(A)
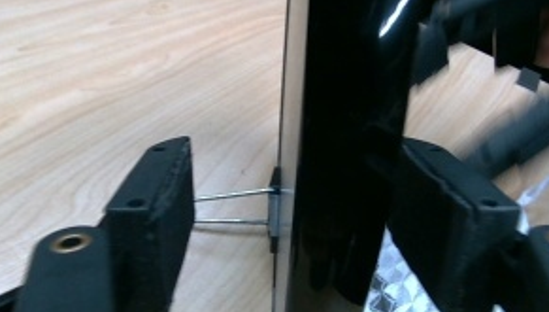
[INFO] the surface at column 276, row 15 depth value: 41.5 cm
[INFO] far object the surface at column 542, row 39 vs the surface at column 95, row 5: the surface at column 95, row 5
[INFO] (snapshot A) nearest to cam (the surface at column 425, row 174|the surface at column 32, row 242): the surface at column 425, row 174
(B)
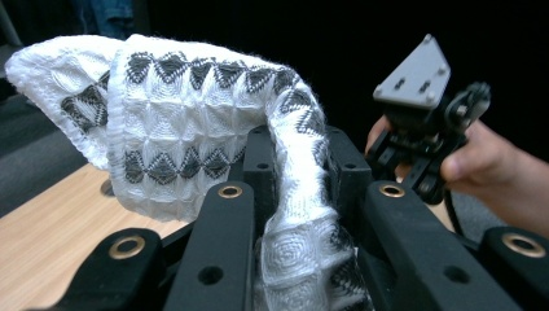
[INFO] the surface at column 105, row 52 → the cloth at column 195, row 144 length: 4.8 cm
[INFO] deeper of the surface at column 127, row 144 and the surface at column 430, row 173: the surface at column 430, row 173
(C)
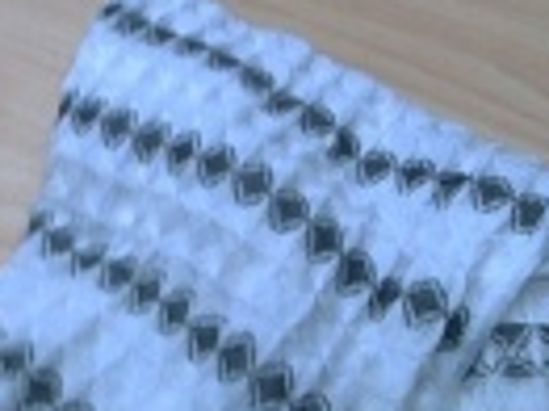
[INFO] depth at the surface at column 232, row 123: 23.4 cm
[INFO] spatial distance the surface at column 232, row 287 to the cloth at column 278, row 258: 1.3 cm
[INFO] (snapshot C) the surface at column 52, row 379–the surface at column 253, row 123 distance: 8.0 cm
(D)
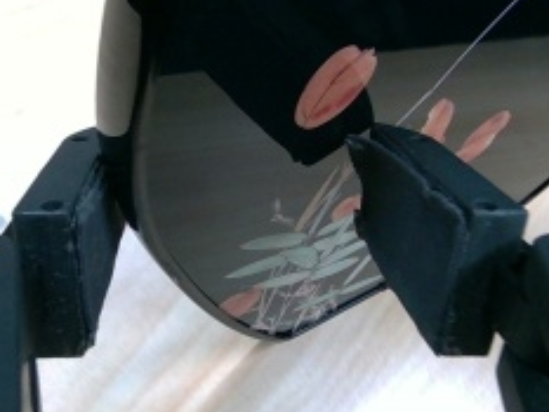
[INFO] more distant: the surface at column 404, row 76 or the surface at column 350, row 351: the surface at column 350, row 351
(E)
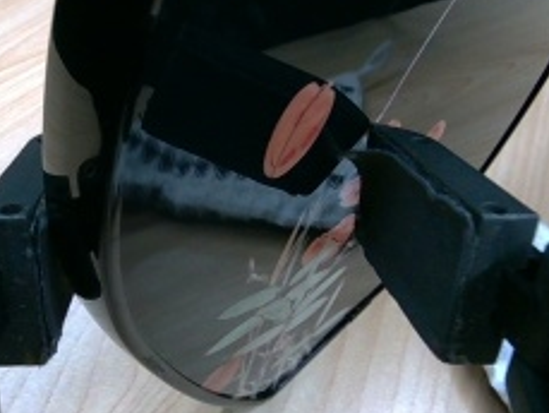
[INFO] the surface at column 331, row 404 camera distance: 17.6 cm
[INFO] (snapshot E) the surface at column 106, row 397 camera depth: 15.6 cm
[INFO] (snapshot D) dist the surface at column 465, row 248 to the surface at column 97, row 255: 5.7 cm
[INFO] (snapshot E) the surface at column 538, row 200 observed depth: 26.3 cm
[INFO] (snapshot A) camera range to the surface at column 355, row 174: 6.7 cm
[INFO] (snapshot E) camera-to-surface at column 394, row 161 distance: 9.5 cm
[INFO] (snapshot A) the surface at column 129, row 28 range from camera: 33.7 cm
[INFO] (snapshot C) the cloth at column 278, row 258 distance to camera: 21.7 cm
